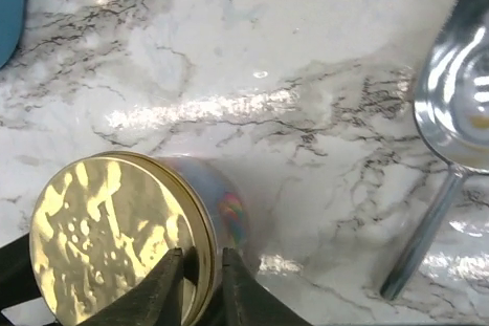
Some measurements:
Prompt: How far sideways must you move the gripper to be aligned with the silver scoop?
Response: right: 10.6 centimeters

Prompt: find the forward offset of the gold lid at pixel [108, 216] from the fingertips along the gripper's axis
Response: ~2.0 centimeters

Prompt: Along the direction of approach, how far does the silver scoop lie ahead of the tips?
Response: ~5.0 centimeters

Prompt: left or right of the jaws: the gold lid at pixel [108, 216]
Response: left

